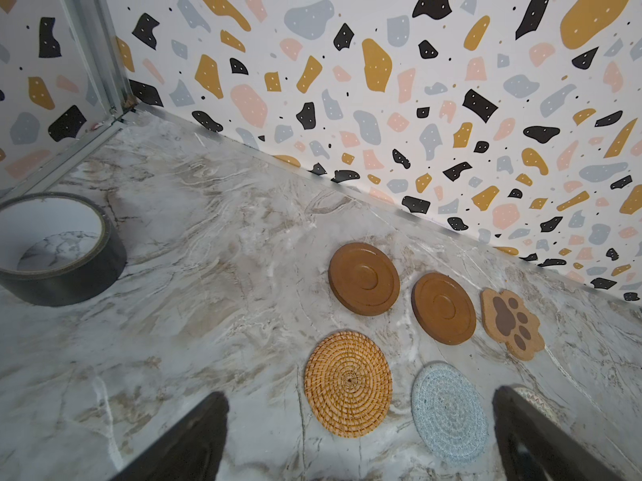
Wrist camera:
Does the rattan coaster at x=348, y=381 measure wider than 40 millimetres across?
yes

From the camera, how far is the paw coaster at x=512, y=324? Report lengths in millimetres. Digits only.
455

